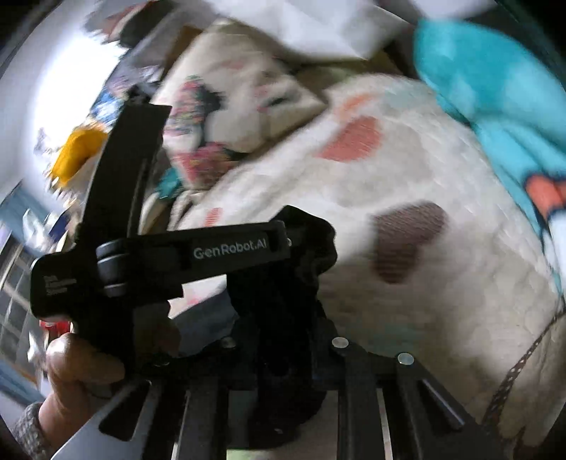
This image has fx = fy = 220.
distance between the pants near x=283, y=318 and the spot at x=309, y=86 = 48.1 cm
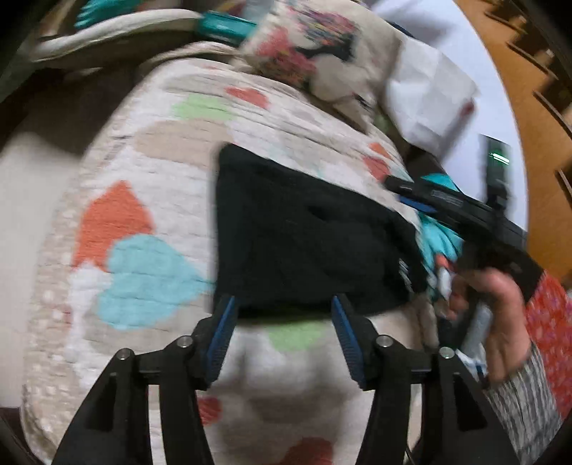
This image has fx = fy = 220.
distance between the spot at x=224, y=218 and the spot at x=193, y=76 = 31.9 cm
